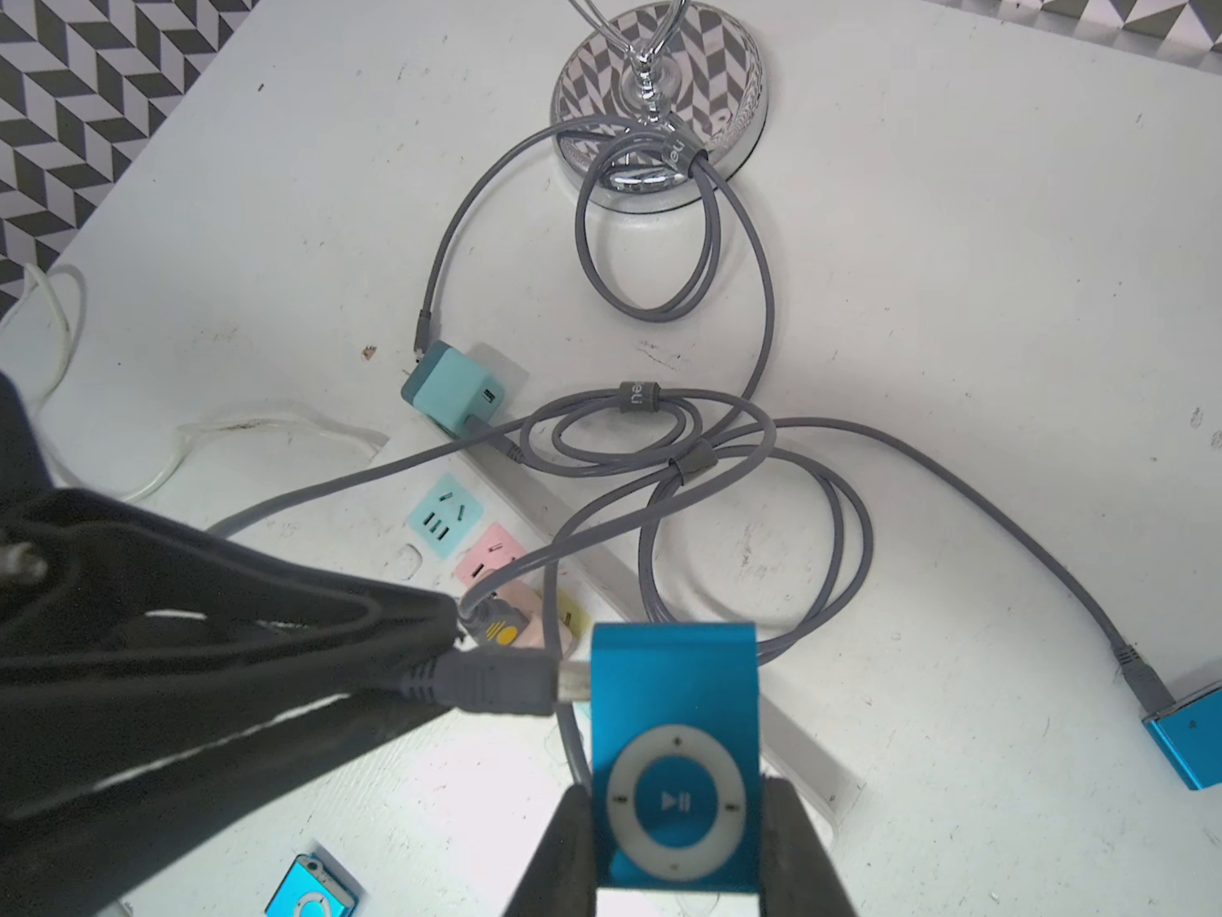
A gripper closing on the teal charger at (452, 389) needs an opening of about 5.6 cm.
Given the teal charger at (452, 389) and the power strip at (796, 753), the farther one from the lens is the teal charger.
